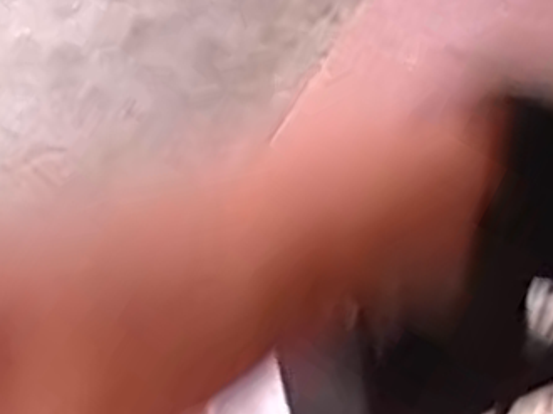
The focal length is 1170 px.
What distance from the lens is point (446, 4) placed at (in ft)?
4.452

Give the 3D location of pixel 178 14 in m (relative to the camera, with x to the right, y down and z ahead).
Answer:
(-0.112, -0.221, 1.332)

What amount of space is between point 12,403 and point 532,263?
0.368ft

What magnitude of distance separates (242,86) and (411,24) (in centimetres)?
22.6

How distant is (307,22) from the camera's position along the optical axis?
4.466 ft

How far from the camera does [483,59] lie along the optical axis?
134.1cm

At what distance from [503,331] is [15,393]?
0.360 ft

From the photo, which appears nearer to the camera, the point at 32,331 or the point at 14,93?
the point at 32,331

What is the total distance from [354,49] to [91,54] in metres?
0.300

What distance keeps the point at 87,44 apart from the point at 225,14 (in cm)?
16.6

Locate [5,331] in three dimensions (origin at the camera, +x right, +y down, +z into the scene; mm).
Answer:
(-44, 20, 192)

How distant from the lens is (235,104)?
1.257 m

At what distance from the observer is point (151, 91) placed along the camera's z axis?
1.254 m

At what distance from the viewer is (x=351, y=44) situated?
1348 mm

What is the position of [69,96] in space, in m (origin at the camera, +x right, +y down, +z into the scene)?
(-0.220, -0.118, 1.243)

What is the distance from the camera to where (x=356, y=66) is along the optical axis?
53.21 inches

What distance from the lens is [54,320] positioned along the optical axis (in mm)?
193

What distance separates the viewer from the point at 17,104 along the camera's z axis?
1.231 meters

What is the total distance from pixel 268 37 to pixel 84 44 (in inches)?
8.31
